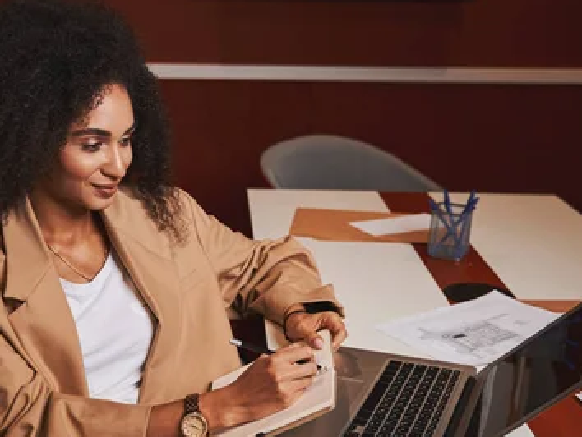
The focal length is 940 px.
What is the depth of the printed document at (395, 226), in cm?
233.0
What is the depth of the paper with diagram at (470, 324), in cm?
167.3
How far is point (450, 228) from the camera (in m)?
2.078
